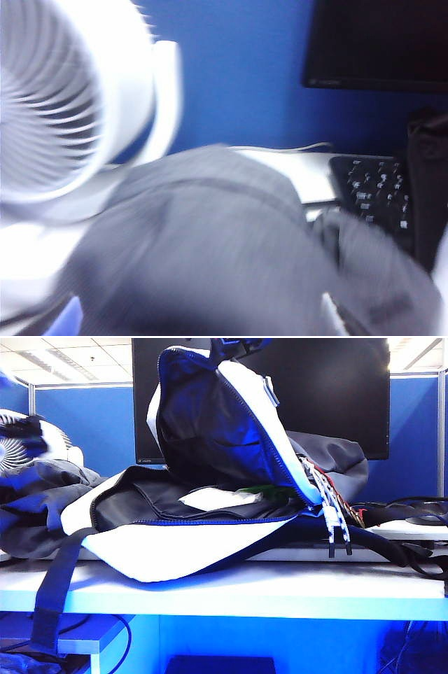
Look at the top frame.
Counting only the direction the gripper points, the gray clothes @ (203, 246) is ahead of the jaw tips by 0.05 m.
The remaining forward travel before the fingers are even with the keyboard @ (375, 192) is 0.23 m.
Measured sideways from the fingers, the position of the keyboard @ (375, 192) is 0.17 m to the right.
